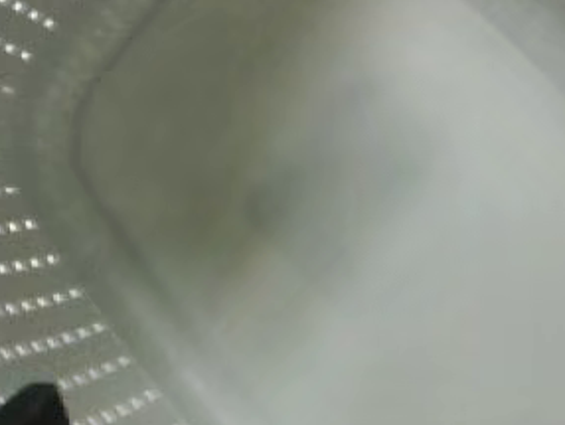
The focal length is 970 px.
**what is distance of the point at (405, 236) to the camera
A. 307 mm
B. 141 mm**
A. 307 mm

**Checking: how far is the point at (81, 192) from my camera right now?
A. 165 mm
B. 331 mm**
B. 331 mm

**From this vantage point, how far off is the point at (180, 42)?
A. 147 mm
B. 1491 mm
C. 318 mm
D. 688 mm**
C. 318 mm

**What distance is the point at (149, 206) from the camera at?
A. 331 mm
B. 1189 mm
C. 506 mm
D. 776 mm**
A. 331 mm

**Work out how far the point at (170, 222) is from the camera's viewpoint.
A. 330 mm
B. 720 mm**
A. 330 mm

**Roughly how far is the point at (358, 206) from the point at (81, 192) in the actual scene?
A. 93 mm
B. 154 mm**
A. 93 mm

**What depth would a depth sensor at the camera report for the point at (358, 206)?
A. 1170 mm
B. 487 mm
C. 315 mm
D. 755 mm**
C. 315 mm

**Camera distance of the point at (48, 182)?
A. 461 mm
B. 327 mm
C. 648 mm
D. 912 mm**
B. 327 mm

